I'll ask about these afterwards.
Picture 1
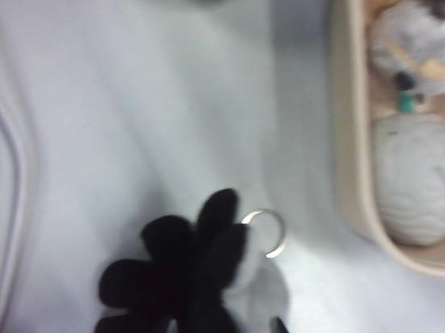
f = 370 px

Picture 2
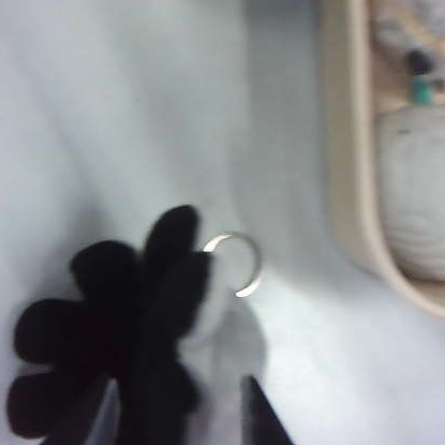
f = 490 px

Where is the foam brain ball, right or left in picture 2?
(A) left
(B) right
B
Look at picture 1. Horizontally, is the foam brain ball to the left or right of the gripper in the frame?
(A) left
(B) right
B
